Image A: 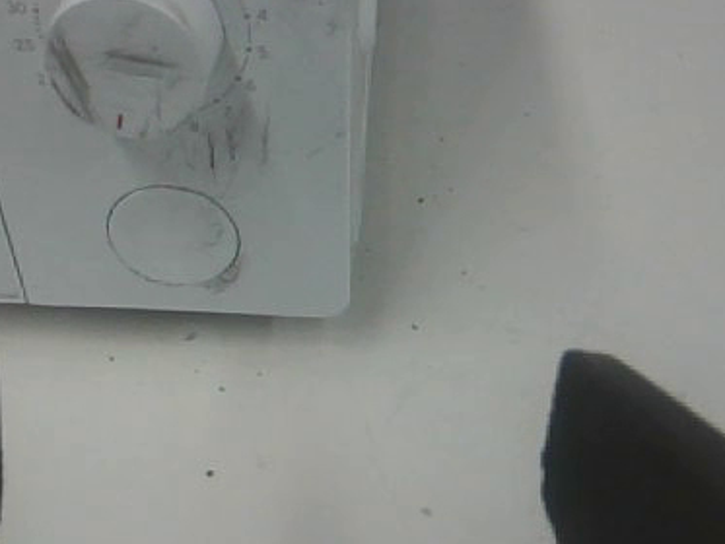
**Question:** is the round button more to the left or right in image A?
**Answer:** left

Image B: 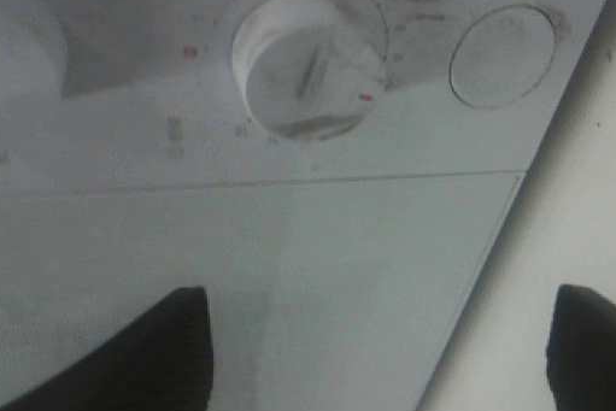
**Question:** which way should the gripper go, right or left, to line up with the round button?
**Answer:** right

